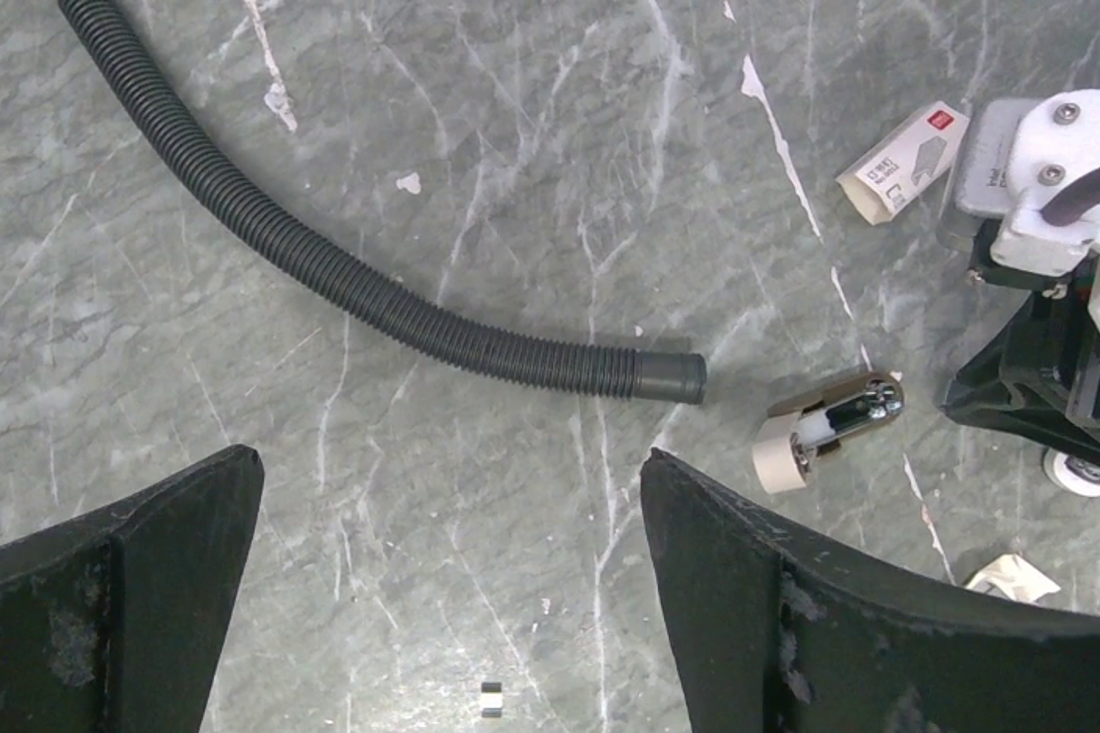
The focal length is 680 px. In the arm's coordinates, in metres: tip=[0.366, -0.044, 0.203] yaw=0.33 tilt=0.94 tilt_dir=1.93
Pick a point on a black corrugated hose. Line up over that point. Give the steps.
Black corrugated hose: pixel (599, 371)
Going straight down, the gripper lands at: (478, 432)
Gap right in the picture ≈ 0.057 m
Gap up in the picture ≈ 0.029 m
Picture right, in the arm's axes = (cos(yaw), sin(yaw)) = (cos(0.33), sin(0.33)) = (0.946, 0.324)
Picture up, in the arm's axes = (-sin(yaw), cos(yaw)) = (-0.324, 0.946)
Move = gap right × picture right + gap up × picture up = 0.057 × (0.946, 0.324) + 0.029 × (-0.324, 0.946) = (0.045, 0.046) m
New position = tip + move = (0.366, -0.044) + (0.045, 0.046) = (0.411, 0.002) m
Length of the move = √(0.045² + 0.046²) = 0.064 m
Lined up before moving (within 0.02 m)? 0.064 ≥ 0.02, so no
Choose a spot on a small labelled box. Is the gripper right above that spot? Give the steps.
Small labelled box: pixel (888, 178)
Going straight down, the gripper lands at: (478, 432)
Gap right in the picture ≈ 0.191 m
Gap up in the picture ≈ 0.120 m
Picture right, in the arm's axes = (cos(yaw), sin(yaw)) = (cos(0.33), sin(0.33)) = (0.946, 0.324)
Picture up, in the arm's axes = (-sin(yaw), cos(yaw)) = (-0.324, 0.946)
Move = gap right × picture right + gap up × picture up = 0.191 × (0.946, 0.324) + 0.120 × (-0.324, 0.946) = (0.142, 0.175) m
New position = tip + move = (0.366, -0.044) + (0.142, 0.175) = (0.508, 0.131) m
Length of the move = √(0.142² + 0.175²) = 0.225 m
Lined up (within 0.02 m)? 0.225 ≥ 0.02, so no
